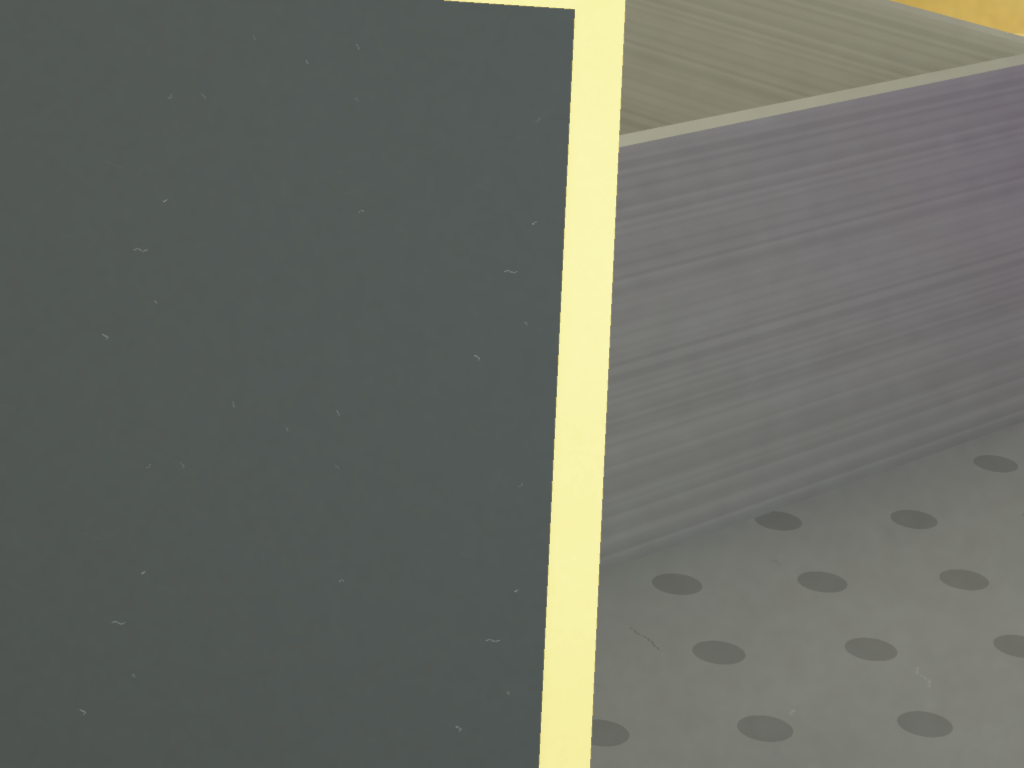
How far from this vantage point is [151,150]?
494 millimetres

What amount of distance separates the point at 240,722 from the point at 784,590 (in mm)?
290

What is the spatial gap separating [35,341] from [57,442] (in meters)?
0.018

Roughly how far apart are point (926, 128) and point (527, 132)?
0.321m

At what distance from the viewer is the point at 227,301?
0.493 metres

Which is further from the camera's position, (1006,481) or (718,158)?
(1006,481)

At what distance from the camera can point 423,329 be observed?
0.495m

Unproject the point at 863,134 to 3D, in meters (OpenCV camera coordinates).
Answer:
(0.097, -0.069, 0.777)

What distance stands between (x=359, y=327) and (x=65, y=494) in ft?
0.193

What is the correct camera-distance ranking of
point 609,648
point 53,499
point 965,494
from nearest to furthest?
point 53,499, point 609,648, point 965,494

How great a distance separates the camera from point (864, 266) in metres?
0.797

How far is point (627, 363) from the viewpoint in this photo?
733mm

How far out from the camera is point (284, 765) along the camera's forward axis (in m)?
0.488

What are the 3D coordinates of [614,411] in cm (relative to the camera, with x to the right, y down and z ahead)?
(2.7, 0.7, 73.5)

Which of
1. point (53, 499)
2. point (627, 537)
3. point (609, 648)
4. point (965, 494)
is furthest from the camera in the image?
point (965, 494)

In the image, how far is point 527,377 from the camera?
496 millimetres

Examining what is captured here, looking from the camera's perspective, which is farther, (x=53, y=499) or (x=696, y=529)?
(x=696, y=529)

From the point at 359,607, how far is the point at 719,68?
479mm

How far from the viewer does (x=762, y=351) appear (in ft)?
2.540

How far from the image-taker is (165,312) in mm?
492

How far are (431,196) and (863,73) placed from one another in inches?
16.62

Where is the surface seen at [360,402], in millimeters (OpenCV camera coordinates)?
(-27, 3, 493)
